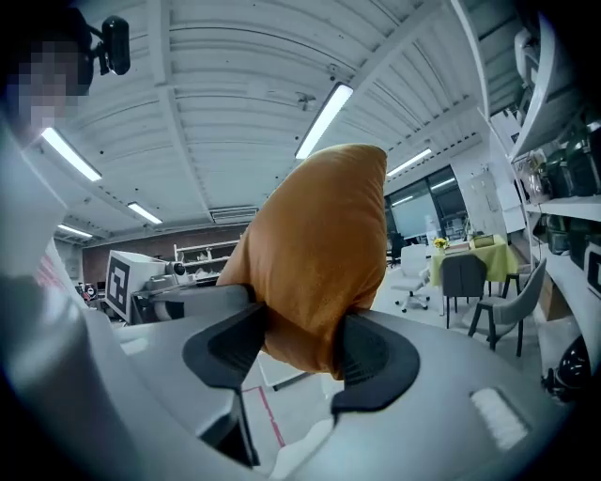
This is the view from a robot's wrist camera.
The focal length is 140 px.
Prompt: the depth at the spot at x=226, y=230? No need to be exact.
Response: 4.3 m

Prompt: Guess how far the spot at x=335, y=117 is from the lens. No need to be exact.
Response: 1.7 m

Prompt: Work out whether the spot at x=184, y=146 or the spot at x=219, y=155 is the more distant one.
Response: the spot at x=219, y=155

Prompt: please estimate depth for the spot at x=419, y=263
No need to be exact.
Response: 1.6 m

Prompt: Is the spot at x=248, y=118 further away from the camera than the spot at x=292, y=124? Yes or no?
Response: no

Prompt: How far apart, point to point, are the spot at x=184, y=146 and the spot at x=219, y=155? No need to be exact.
Response: 0.6 m

